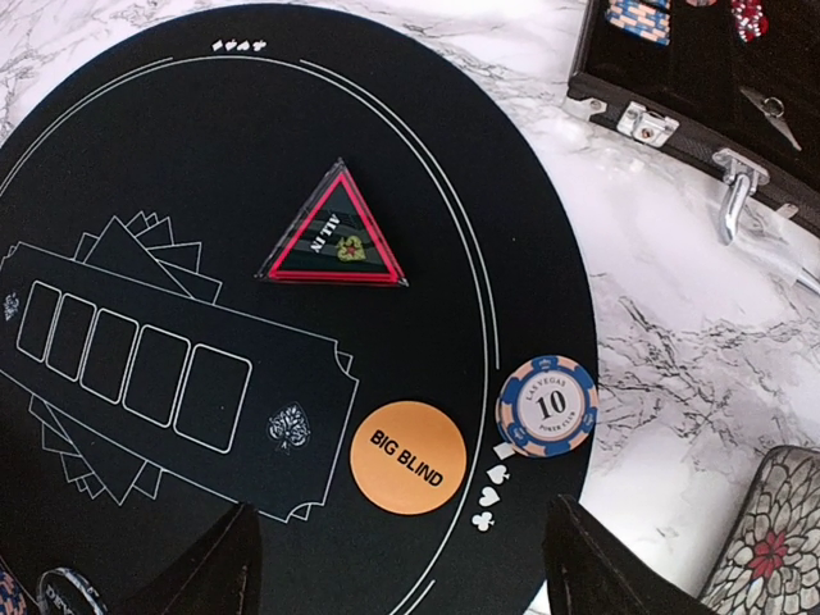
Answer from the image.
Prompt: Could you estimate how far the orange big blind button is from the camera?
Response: 17.9 cm

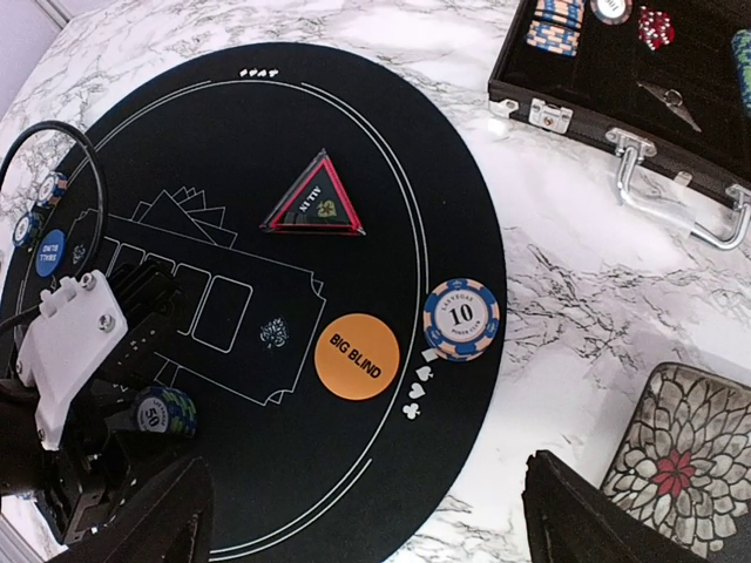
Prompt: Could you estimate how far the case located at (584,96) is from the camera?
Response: 21.1 cm

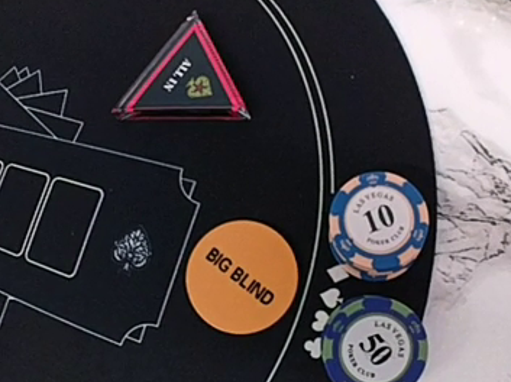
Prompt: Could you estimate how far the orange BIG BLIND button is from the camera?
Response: 21.2 cm

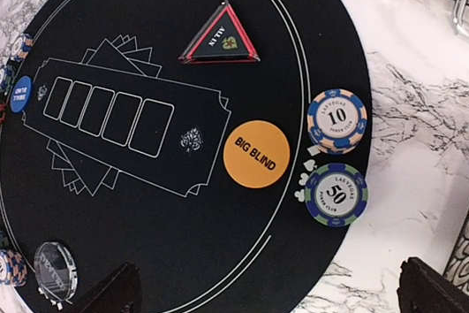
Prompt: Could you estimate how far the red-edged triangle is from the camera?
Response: 24.5 cm

